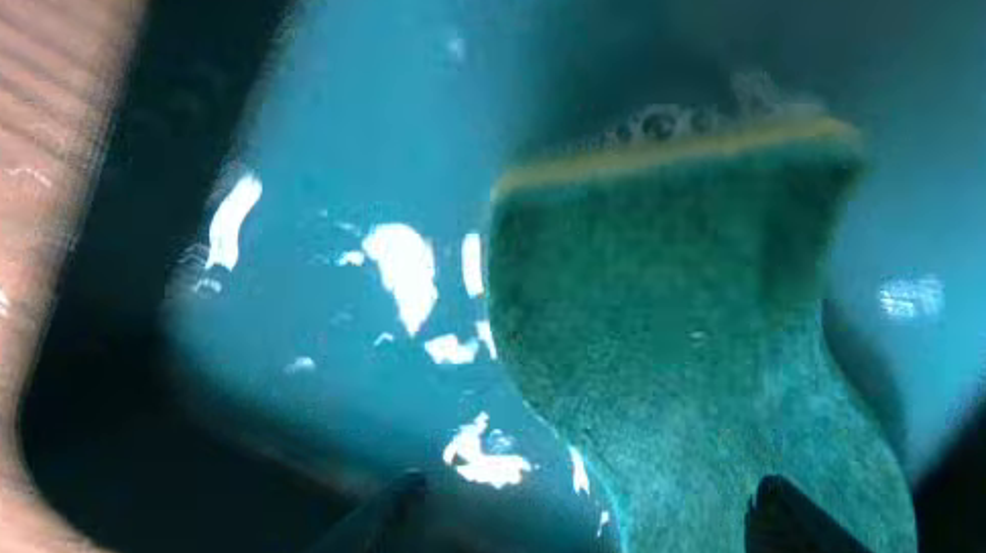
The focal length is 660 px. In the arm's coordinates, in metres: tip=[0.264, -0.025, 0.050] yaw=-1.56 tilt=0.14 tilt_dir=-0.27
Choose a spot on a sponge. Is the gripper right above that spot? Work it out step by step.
Sponge: at (657, 242)
Spot straight below the gripper: (580, 380)
Error right in the image ≈ 0.014 m
Error up in the image ≈ 0.030 m
Image right, in the arm's axes = (cos(yaw), sin(yaw)) = (cos(-1.56), sin(-1.56)) = (0.011, -1.000)
Image up, in the arm's axes = (-sin(yaw), cos(yaw)) = (1.000, 0.011)
Move = error right × image right + error up × image up = 0.014 × (0.011, -1.000) + 0.030 × (1.000, 0.011) = (0.030, -0.014) m
Goal = tip + move = (0.264, -0.025) + (0.030, -0.014) = (0.294, -0.039) m
Distance to move = √(0.030² + (-0.014)²) = 0.033 m
Lined up (within 0.02 m)? 0.033 ≥ 0.02, so no
